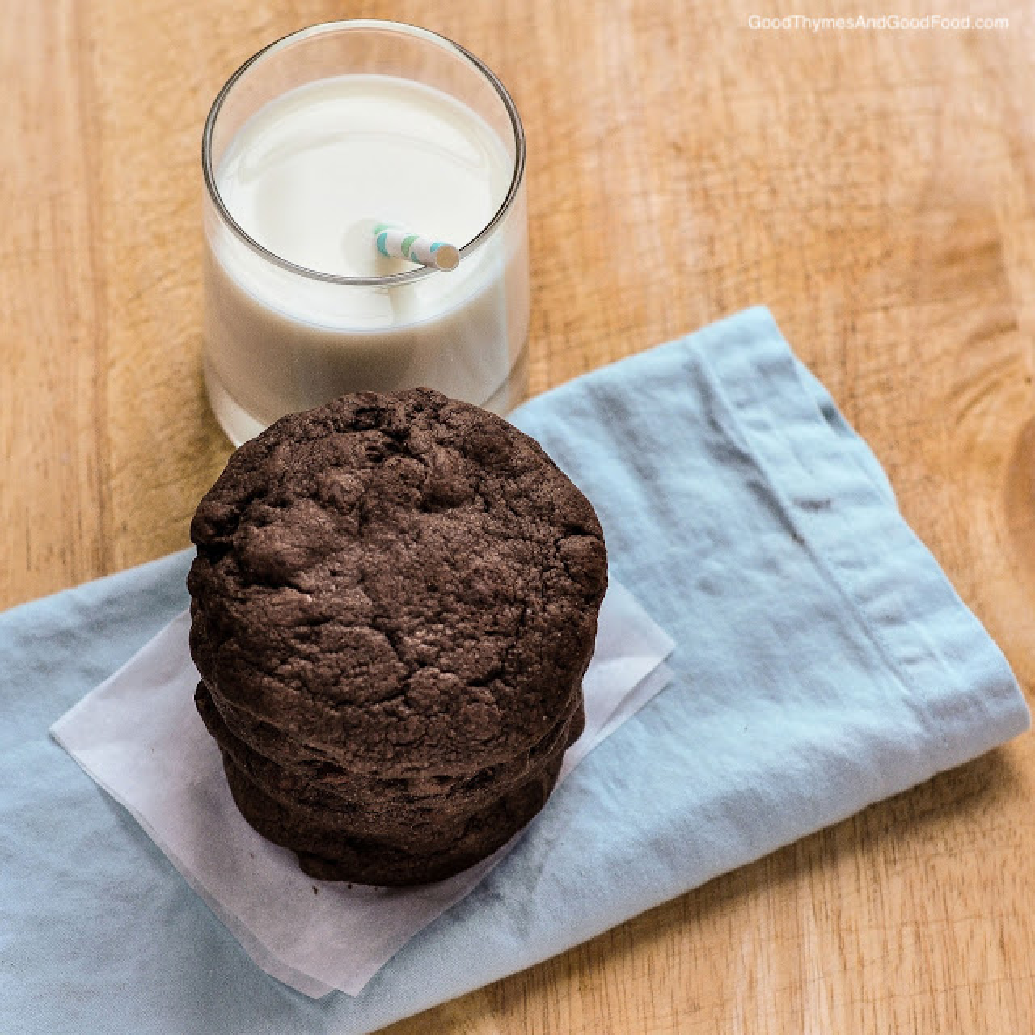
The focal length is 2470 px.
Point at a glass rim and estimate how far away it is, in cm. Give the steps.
Position in the image: (356, 28)
Opposite edges: (201, 160), (521, 135)
Apparent span = √((521 - 201)² + (160 - 135)²) = 321 px
True span ≈ 8.0 cm
Depth = focal length × true span / apparent span = 2470 × 8.0 / 321 = 61.6 cm
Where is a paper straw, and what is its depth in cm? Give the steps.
Position in the image: (414, 248)
Opposite edges: (374, 235), (458, 261)
Apparent span = √((458 - 374)² + (261 - 235)²) = 88 px
True span ≈ 2.1 cm
Depth = focal length × true span / apparent span = 2470 × 2.1 / 88 = 58.9 cm
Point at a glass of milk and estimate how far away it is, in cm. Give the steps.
Position in the image: (325, 212)
Opposite edges: (338, 393), (387, 21)
Apparent span = √((387 - 338)² + (393 - 21)²) = 375 px
True span ≈ 9.3 cm
Depth = focal length × true span / apparent span = 2470 × 9.3 / 375 = 61.3 cm
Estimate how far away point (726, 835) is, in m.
0.606
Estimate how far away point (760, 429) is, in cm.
65.2
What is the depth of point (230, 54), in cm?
69.5
